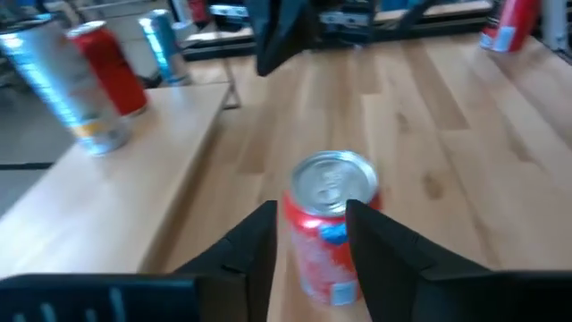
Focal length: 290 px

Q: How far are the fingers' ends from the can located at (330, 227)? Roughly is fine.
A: approx. 6 cm
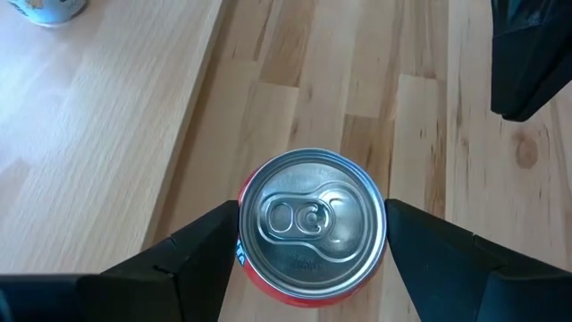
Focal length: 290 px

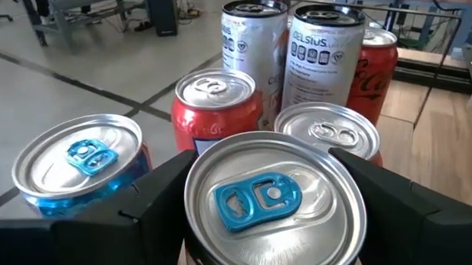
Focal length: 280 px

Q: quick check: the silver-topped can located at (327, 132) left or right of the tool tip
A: right
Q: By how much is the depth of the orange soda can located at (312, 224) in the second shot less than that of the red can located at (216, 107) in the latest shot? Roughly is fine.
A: 7 cm
